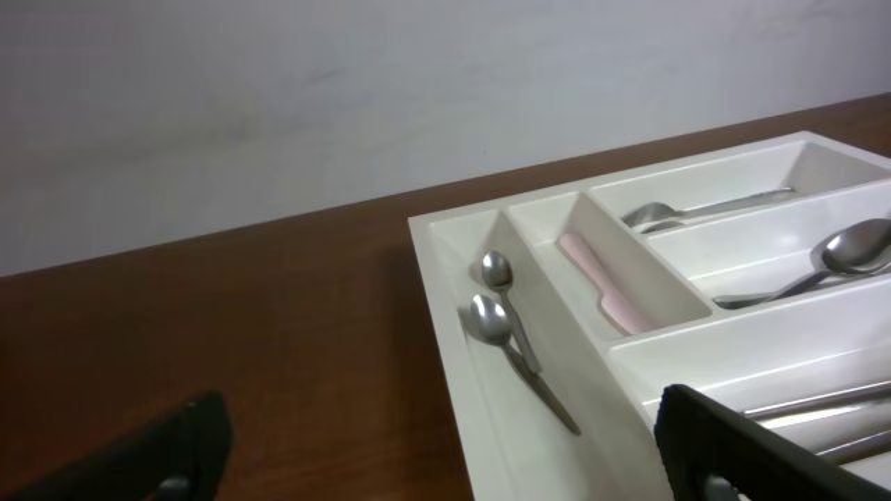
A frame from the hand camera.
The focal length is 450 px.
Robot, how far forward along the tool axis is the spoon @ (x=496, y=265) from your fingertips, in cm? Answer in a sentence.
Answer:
Depth-wise, along the approach, the spoon @ (x=496, y=265) lies in front of the fingers by 28.6cm.
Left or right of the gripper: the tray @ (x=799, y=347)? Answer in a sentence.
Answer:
In this image, the tray @ (x=799, y=347) sits on the gripper's right.
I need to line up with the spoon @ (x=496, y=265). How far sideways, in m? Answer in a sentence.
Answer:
The off-center distance of the spoon @ (x=496, y=265) from the gripper centerline is 0.044m to the right.
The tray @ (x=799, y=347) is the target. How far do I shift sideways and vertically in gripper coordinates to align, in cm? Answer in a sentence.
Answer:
Aligning the claw with the tray @ (x=799, y=347) in the gripper's frame takes 22.9cm to the right and 11.1cm down.
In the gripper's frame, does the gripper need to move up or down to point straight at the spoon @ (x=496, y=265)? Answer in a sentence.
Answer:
For pointing at the spoon @ (x=496, y=265), the required vertical shift in the gripper frame is down.
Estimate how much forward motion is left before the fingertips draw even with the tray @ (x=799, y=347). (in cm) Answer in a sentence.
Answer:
Along the gripper's pointing direction, the tray @ (x=799, y=347) lies ahead of the fingertips by 16.3cm.
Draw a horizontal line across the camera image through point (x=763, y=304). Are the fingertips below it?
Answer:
Yes.
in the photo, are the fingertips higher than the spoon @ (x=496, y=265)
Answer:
No.
